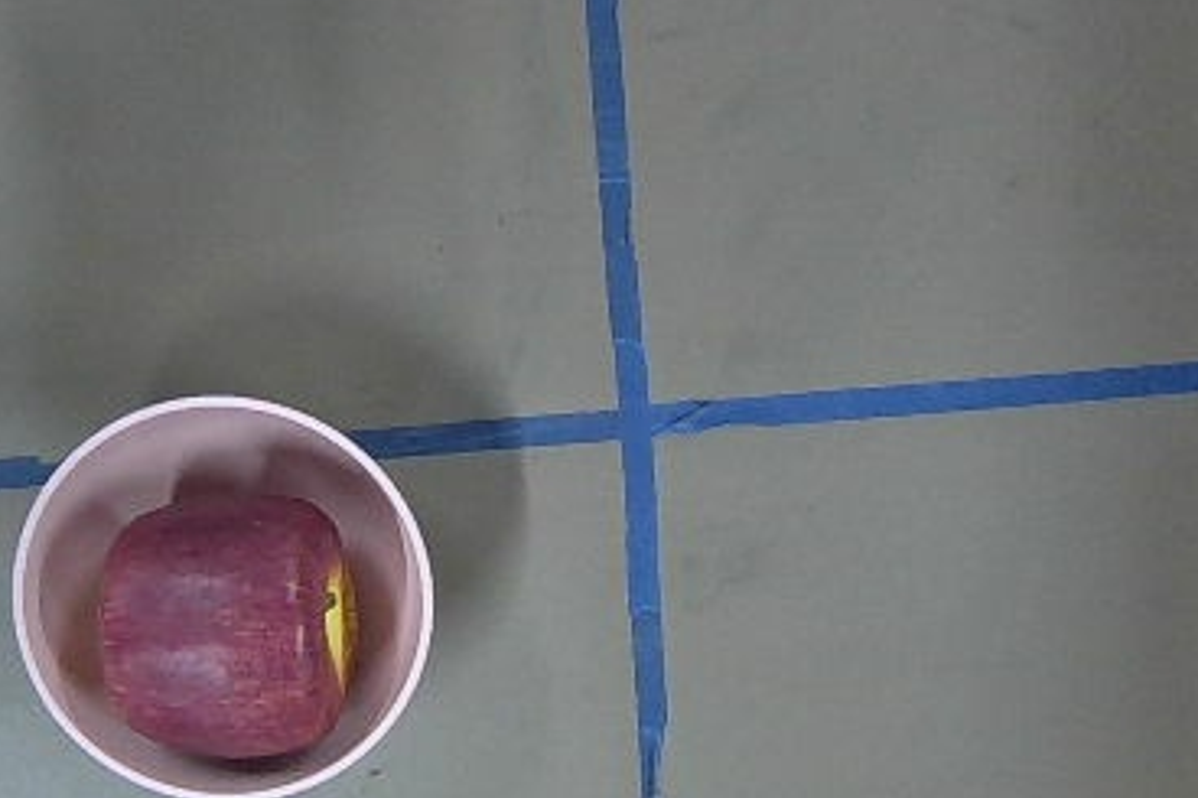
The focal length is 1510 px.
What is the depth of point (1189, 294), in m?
0.475
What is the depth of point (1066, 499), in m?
0.484
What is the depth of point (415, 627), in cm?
44.3
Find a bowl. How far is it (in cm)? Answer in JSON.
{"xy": [216, 441], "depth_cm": 46.0}
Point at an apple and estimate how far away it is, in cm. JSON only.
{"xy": [226, 597], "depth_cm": 41.8}
